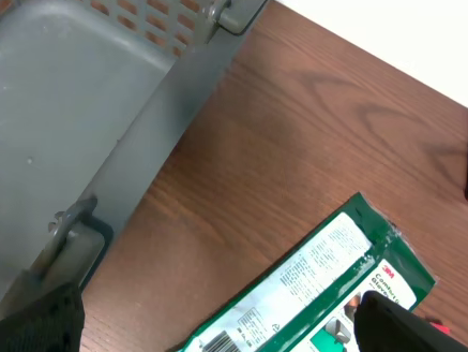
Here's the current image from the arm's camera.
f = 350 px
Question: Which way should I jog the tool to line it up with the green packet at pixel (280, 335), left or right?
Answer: The green packet at pixel (280, 335)? right.

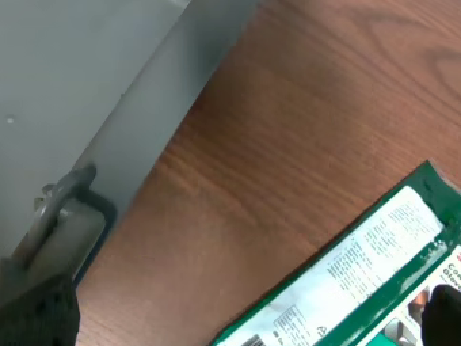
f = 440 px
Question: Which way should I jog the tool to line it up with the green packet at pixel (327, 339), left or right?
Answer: The green packet at pixel (327, 339)? right.

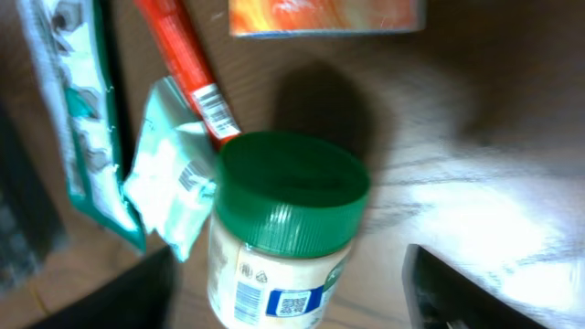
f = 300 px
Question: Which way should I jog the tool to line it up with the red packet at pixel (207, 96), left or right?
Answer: The red packet at pixel (207, 96)? left.

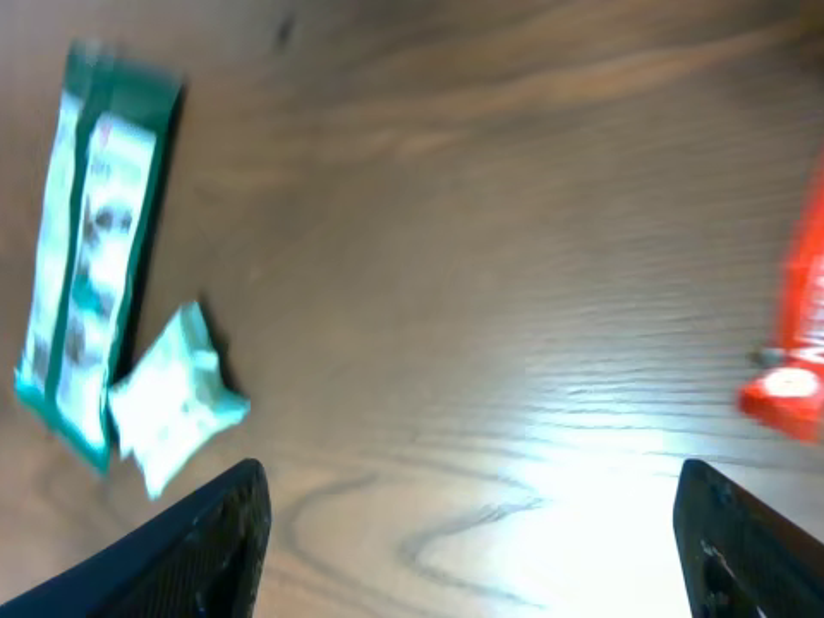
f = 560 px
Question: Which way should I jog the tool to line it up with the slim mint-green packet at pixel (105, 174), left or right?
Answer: The slim mint-green packet at pixel (105, 174)? left.

